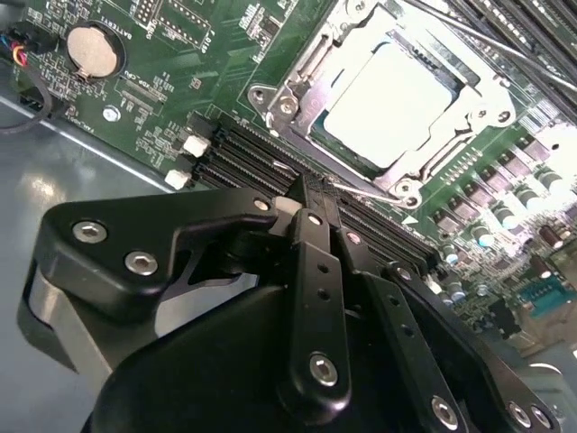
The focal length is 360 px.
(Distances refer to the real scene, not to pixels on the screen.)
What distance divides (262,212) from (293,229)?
1.1 centimetres

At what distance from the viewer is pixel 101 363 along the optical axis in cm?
6.2

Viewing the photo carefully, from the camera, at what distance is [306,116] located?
0.15 meters

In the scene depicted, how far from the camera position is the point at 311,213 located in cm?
12.3

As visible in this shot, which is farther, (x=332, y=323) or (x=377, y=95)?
(x=377, y=95)

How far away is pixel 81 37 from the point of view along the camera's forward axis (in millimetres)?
141

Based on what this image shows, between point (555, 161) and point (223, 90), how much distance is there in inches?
6.27

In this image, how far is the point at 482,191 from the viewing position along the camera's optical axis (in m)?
0.17

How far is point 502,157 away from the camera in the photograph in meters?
0.17

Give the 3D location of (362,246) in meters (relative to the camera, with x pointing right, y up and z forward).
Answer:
(0.026, -0.011, 0.123)

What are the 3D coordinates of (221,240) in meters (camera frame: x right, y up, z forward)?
(-0.019, -0.007, 0.104)

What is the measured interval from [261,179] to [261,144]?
2.1 centimetres

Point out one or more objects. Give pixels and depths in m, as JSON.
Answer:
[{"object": "thin locking lever", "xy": [372, 195], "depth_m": 0.182}]

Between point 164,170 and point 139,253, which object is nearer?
point 139,253

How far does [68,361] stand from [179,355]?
34 mm

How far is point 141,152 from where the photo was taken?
176 millimetres

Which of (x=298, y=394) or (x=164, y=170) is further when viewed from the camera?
(x=164, y=170)

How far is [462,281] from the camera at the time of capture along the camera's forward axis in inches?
8.55
